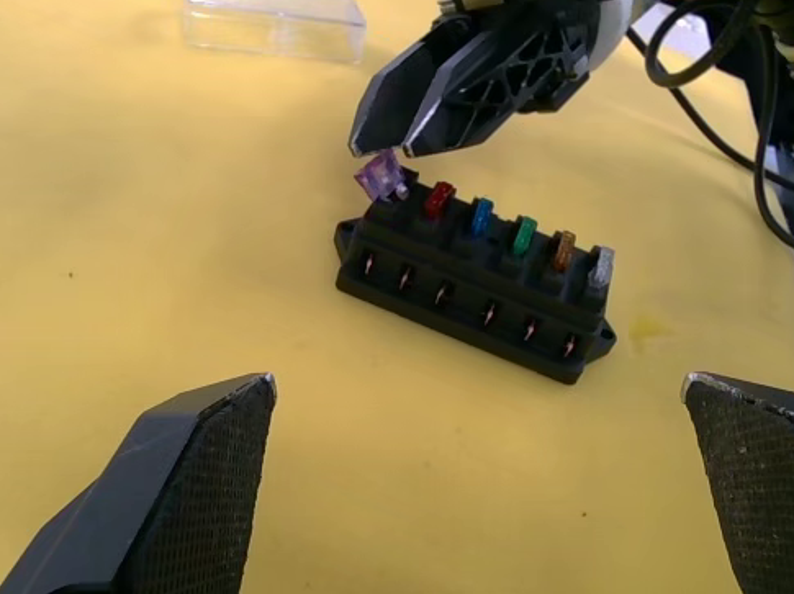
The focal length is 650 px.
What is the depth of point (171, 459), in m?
0.069
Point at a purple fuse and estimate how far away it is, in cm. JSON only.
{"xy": [380, 177], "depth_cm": 23.1}
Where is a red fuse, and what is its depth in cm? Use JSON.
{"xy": [442, 193], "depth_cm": 23.3}
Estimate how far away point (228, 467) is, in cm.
8.3
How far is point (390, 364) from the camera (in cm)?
22.8
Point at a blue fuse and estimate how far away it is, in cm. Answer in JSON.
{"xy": [482, 207], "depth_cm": 23.4}
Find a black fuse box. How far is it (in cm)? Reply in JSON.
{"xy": [501, 287], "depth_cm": 22.8}
